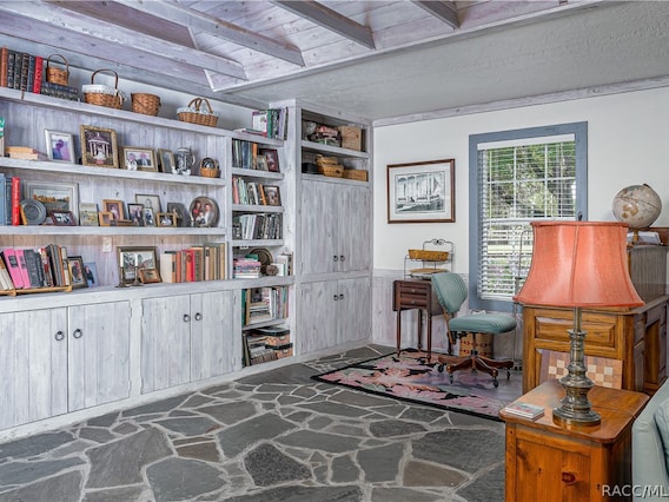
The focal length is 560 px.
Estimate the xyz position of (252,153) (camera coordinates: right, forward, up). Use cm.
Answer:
(-77, 530, 91)

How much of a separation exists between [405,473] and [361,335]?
3.33 metres

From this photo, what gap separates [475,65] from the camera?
4409mm

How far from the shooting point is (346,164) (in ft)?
21.6

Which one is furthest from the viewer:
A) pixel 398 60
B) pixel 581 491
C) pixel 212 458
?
pixel 398 60

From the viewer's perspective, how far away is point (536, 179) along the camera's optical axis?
547 centimetres

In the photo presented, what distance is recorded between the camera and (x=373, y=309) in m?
6.54

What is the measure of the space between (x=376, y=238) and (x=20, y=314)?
3.98 m

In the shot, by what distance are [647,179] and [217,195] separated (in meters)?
3.72

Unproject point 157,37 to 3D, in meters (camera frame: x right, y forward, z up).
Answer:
(-1.30, 4.10, 1.57)

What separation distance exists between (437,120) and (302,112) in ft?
4.74

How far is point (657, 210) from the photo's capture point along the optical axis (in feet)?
14.4

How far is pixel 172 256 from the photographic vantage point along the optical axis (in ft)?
15.1

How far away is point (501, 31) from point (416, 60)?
772 millimetres

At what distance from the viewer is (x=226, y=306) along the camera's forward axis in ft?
15.8

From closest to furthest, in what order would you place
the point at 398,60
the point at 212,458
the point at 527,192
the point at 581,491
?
the point at 581,491, the point at 212,458, the point at 398,60, the point at 527,192

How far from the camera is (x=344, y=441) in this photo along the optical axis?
11.5ft

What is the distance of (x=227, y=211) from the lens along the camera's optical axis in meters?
5.00

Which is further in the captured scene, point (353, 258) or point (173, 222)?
point (353, 258)

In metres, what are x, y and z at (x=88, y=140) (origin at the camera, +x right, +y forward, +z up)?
(-1.80, 4.09, 0.81)

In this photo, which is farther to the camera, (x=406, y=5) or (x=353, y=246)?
(x=353, y=246)

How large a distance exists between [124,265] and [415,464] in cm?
265

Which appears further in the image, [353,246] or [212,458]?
[353,246]
